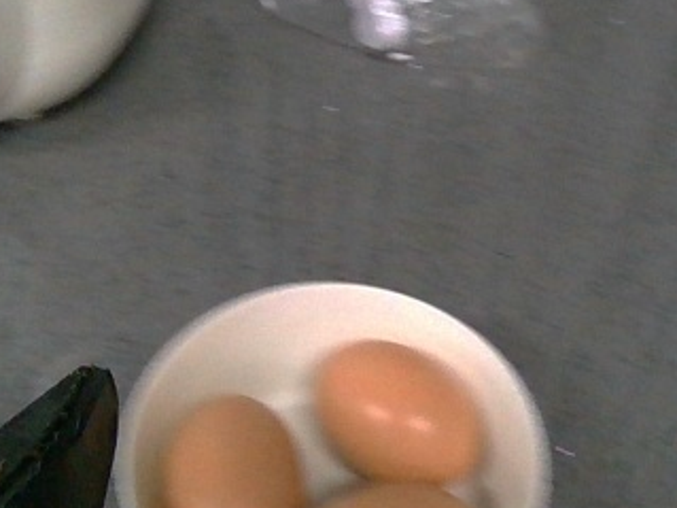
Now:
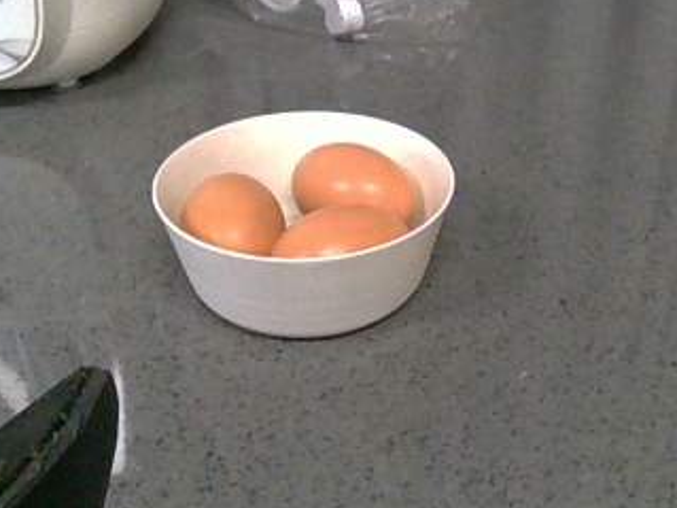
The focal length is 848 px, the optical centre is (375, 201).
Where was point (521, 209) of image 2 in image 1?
[604, 404]
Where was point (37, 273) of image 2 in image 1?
out of view
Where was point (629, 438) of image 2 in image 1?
out of view
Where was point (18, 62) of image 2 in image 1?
out of view
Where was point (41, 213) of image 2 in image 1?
out of view
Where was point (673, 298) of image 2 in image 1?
out of view
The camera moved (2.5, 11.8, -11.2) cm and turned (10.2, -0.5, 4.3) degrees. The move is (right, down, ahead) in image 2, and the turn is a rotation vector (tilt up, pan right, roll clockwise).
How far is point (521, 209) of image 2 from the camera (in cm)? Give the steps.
In image 1: (604, 404)
Lens distortion: small
Corrected for the turn = (604, 404) rotated by (-10.2, 0.5, -4.3) degrees = (647, 553)
Parallax in y = 553 - 209 = 344 px
Pixels from centre = 553 - 201 = 352 px
Depth = (focal length * move down - pixels from centre * move ahead) / parallax = (848 * 11.8 - 352 * (-11.2)) / 344 = (10006.4 - (-3942.4)) / 344 = 13948.8 / 344 = 40.5 cm
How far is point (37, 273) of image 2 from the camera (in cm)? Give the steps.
In image 1: out of view, so can't triangulate
Depth ≈ 35.8 cm
